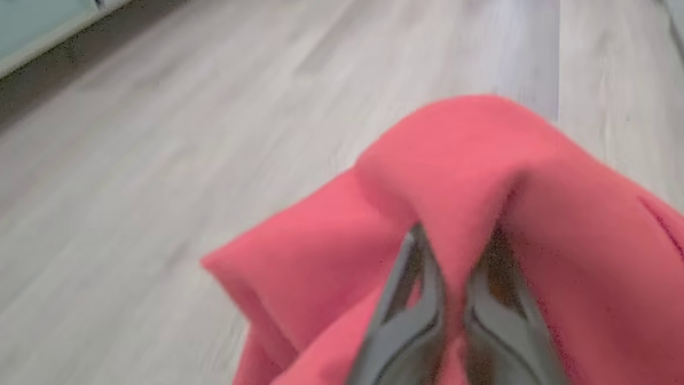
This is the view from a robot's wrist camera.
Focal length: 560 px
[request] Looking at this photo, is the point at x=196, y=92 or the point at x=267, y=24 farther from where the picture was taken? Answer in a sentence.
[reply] Between the point at x=196, y=92 and the point at x=267, y=24, the one lying at greater depth is the point at x=267, y=24.
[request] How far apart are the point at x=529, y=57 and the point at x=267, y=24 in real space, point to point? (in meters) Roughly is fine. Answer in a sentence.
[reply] As the crow flies, the point at x=529, y=57 to the point at x=267, y=24 is 1.0 metres.
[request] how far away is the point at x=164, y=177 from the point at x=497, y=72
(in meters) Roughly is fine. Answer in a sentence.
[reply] As the crow flies, the point at x=497, y=72 to the point at x=164, y=177 is 0.8 metres.
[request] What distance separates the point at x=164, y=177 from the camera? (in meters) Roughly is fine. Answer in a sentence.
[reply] In this image, the depth of the point at x=164, y=177 is roughly 1.3 metres.
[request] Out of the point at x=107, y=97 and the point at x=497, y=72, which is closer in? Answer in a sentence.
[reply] The nearer to the camera, of the point at x=107, y=97 and the point at x=497, y=72, is the point at x=497, y=72.
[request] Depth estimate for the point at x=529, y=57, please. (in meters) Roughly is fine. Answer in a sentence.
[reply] The point at x=529, y=57 lies at roughly 1.3 metres from the camera.
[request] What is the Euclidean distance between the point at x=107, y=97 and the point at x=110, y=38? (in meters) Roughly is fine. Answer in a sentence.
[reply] The 3D distance between the point at x=107, y=97 and the point at x=110, y=38 comes to 0.6 metres.
